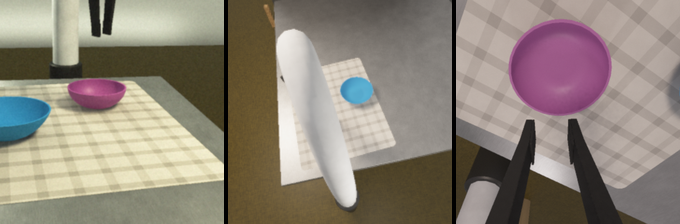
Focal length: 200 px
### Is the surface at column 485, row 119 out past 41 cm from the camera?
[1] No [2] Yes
[1] No

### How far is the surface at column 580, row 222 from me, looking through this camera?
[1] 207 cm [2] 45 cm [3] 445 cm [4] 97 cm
[1] 207 cm

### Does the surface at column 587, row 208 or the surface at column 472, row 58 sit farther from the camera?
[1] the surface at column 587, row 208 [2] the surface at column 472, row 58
[2] the surface at column 472, row 58

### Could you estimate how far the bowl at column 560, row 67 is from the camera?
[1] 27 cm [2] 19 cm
[1] 27 cm

